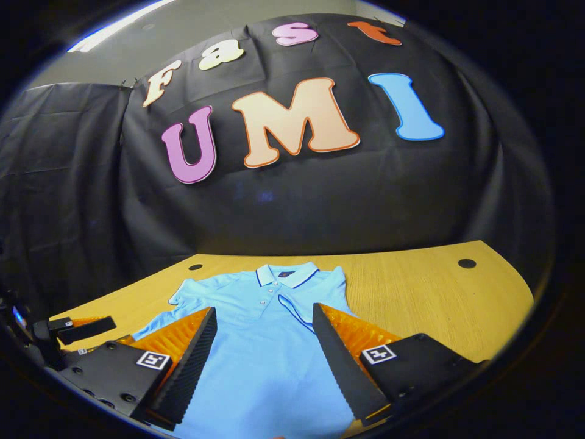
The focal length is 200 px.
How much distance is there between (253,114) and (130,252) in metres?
0.956

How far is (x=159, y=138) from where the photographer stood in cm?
63.2

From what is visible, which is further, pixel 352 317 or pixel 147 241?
pixel 147 241

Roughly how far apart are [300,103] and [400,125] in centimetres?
31.8

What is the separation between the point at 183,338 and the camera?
3.21 inches

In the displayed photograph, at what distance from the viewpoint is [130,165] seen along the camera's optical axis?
2.263 feet

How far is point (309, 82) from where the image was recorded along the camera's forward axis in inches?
19.30

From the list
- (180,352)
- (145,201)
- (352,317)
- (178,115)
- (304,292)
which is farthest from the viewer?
(145,201)

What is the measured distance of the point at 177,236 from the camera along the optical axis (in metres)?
0.731

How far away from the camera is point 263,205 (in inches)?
24.33

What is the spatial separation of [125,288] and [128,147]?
0.792m

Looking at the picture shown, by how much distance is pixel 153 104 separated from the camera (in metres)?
0.601

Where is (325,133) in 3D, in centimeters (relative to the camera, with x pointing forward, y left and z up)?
(51.9, -10.3, 28.3)

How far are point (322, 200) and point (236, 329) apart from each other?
444 millimetres

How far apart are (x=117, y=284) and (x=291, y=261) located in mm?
881

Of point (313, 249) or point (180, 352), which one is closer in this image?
point (180, 352)

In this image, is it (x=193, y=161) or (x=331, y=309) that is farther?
(x=193, y=161)

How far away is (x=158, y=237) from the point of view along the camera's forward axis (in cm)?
72.5

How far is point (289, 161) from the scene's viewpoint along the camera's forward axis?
0.562 meters

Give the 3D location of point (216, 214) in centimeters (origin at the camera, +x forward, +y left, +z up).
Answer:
(66.5, 27.5, 2.0)

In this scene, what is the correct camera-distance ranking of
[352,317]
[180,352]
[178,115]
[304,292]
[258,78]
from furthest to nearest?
[178,115] → [258,78] → [304,292] → [352,317] → [180,352]

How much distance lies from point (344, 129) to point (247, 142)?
12.13 inches

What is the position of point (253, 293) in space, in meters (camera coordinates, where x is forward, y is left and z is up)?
(0.416, 0.086, -0.195)
